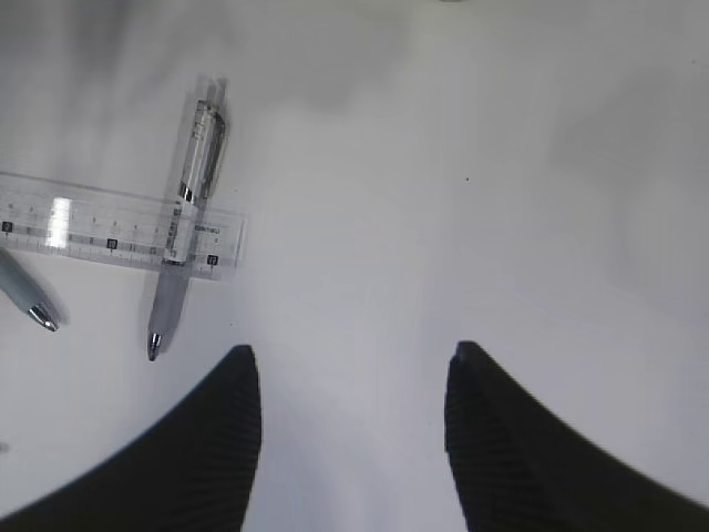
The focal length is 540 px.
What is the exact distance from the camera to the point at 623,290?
32.3 centimetres

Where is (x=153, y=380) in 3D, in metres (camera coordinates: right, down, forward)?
(-0.112, 0.074, 0.300)

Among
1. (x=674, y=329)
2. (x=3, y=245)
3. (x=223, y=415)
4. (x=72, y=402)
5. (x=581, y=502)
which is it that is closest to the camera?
(x=581, y=502)

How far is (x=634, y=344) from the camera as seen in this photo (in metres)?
0.328

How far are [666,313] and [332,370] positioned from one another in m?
0.202

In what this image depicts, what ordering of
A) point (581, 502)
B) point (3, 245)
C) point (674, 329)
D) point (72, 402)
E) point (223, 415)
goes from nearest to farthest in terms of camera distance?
point (581, 502) → point (223, 415) → point (3, 245) → point (72, 402) → point (674, 329)

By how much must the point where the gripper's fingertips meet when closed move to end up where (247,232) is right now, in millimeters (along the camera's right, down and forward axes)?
(-59, -33, 176)

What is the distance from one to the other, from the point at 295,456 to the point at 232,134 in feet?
0.605

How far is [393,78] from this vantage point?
0.974 ft

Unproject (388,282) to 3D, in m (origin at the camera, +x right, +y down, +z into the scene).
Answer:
(0.018, 0.021, 0.308)

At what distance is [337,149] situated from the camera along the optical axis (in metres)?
0.298

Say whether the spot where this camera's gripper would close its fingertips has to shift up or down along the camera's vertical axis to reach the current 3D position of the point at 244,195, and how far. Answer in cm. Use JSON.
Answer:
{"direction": "up", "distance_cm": 5.2}

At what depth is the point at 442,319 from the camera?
1.030ft

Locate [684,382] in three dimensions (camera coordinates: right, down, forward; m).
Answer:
(0.199, 0.084, 0.333)

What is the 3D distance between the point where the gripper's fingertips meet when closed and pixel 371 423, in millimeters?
211

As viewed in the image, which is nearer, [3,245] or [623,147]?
[3,245]

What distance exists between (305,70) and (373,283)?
122mm

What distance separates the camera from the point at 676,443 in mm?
338

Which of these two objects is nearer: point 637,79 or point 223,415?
point 223,415

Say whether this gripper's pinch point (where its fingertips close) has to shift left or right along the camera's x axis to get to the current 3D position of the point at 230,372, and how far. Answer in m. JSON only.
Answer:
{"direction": "left", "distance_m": 0.022}

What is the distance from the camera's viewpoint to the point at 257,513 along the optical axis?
31.5 cm

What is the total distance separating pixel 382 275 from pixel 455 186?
0.065 meters

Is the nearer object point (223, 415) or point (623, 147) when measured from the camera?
point (223, 415)

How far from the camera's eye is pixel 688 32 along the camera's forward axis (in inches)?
12.21

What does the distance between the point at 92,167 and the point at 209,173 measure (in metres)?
0.060

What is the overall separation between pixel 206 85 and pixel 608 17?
0.224 m

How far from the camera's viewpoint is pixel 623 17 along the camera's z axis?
0.306 meters
